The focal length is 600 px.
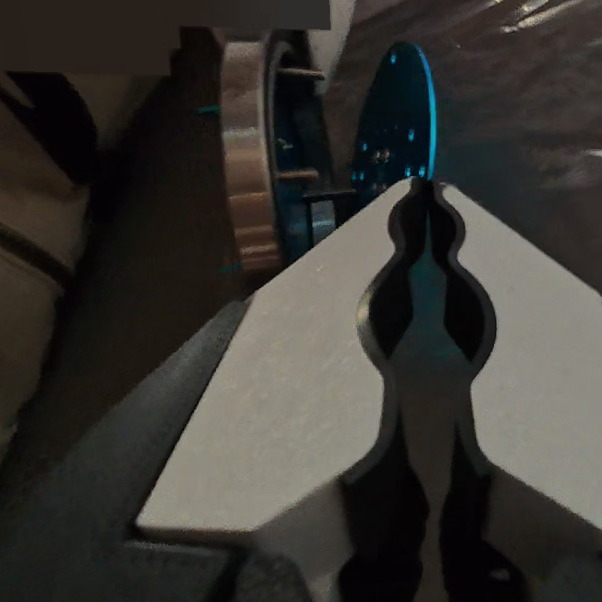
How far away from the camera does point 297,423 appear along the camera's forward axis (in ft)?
0.260

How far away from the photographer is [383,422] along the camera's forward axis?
7.7 cm

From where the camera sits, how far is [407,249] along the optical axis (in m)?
0.121

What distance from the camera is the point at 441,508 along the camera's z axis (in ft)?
0.576

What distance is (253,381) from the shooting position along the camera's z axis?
0.284 feet

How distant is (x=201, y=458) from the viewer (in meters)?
0.078

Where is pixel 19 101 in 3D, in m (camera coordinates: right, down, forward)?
(-0.123, -0.092, 0.305)

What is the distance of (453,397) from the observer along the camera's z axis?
0.180m

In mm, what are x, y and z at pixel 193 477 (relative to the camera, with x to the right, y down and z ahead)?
(-11, 20, 75)

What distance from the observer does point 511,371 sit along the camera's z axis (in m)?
0.080

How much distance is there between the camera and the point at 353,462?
7.3 cm
